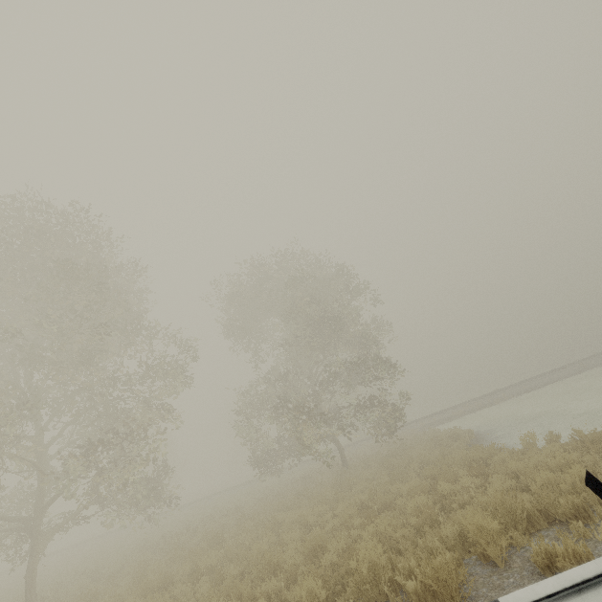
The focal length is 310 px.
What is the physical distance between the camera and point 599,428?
36.4 ft

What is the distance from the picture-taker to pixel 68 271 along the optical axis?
12.8 m

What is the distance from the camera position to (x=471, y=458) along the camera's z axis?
1028 cm

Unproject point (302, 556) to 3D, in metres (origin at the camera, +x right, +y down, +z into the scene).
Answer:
(0.04, 6.20, 7.39)

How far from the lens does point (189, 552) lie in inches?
430

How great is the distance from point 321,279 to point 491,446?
45.8ft

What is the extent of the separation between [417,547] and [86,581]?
15860mm

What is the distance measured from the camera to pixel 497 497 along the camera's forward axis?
231 inches

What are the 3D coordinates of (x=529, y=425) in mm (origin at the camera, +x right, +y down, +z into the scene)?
(11570, 6314, 15487)

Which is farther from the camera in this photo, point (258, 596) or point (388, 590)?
point (258, 596)

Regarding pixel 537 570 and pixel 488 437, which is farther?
pixel 488 437

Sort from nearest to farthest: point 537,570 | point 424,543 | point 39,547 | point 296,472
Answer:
point 537,570
point 424,543
point 39,547
point 296,472

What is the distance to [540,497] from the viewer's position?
246 inches

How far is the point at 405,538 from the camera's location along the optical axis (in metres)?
7.00

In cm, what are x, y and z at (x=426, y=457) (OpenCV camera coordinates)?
(537, 670, 1310)

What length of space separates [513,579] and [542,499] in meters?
2.12

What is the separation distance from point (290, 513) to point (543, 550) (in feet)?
32.0

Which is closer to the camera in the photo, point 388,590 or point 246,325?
point 388,590

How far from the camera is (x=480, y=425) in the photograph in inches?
825

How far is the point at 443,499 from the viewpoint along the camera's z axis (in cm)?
781

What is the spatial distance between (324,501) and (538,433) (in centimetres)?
981

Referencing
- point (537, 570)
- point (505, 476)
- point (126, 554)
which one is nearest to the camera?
point (537, 570)

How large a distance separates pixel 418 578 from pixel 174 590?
728 centimetres
